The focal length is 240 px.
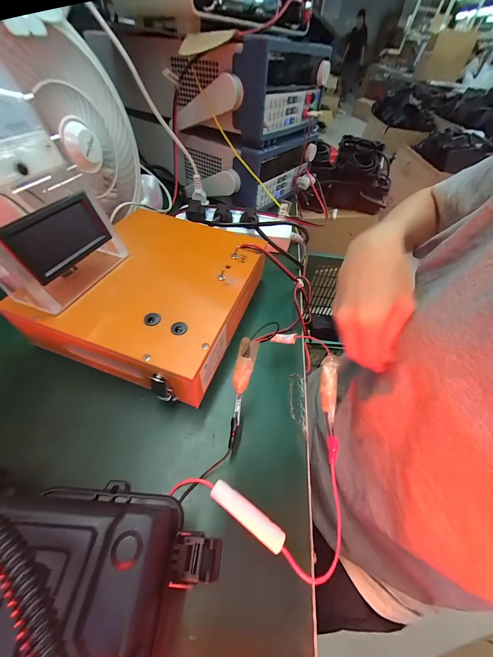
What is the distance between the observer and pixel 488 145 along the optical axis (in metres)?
1.711

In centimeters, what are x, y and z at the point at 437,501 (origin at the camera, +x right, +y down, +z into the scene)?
(15.2, 13.8, 18.8)

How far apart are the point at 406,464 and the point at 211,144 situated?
509 millimetres

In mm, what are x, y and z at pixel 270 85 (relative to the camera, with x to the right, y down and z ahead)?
(31, -323, 312)

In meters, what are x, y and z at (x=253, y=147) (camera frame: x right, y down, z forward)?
(0.011, -0.277, 0.360)

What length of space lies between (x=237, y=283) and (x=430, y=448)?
223 millimetres

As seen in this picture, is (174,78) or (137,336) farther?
(174,78)

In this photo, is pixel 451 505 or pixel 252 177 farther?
pixel 252 177

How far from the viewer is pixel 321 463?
12.34 inches

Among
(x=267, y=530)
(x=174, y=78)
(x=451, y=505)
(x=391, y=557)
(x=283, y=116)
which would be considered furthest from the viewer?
(x=283, y=116)

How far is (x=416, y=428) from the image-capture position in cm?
19.7

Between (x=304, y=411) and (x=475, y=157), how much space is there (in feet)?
7.998

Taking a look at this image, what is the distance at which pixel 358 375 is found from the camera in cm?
28.0

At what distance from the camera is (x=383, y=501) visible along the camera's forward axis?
0.239 metres

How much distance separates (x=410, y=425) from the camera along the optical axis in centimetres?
20.3

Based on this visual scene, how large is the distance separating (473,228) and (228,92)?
357 mm

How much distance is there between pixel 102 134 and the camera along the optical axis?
0.877ft

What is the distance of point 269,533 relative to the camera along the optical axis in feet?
0.505

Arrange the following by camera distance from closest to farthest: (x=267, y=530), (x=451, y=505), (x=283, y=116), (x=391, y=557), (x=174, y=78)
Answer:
(x=267, y=530)
(x=451, y=505)
(x=391, y=557)
(x=174, y=78)
(x=283, y=116)

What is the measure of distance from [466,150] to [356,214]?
1347 mm

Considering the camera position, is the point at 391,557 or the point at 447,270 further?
the point at 391,557

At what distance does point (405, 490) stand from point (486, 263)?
202 mm

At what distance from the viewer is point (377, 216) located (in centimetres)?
104.0
